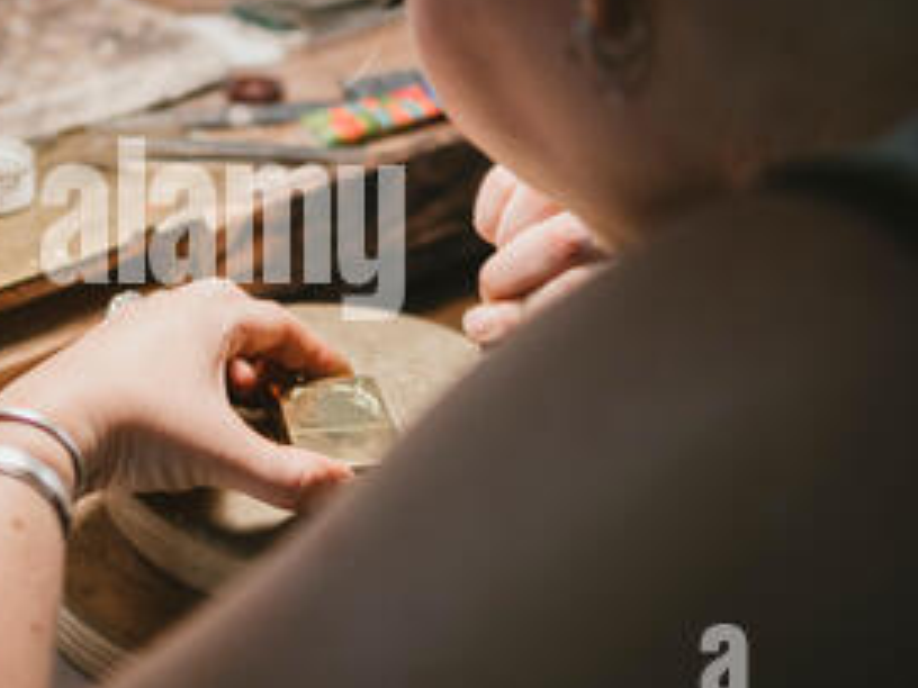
[request] Would a ruler show the earring as wider than 5cm? Write 1 for yes and 0 for no.
[reply] 0
[request] Please compare the earring and the silver bracelet at pixel column 5, row 416 and say which is nearer to the camera.
[reply] earring
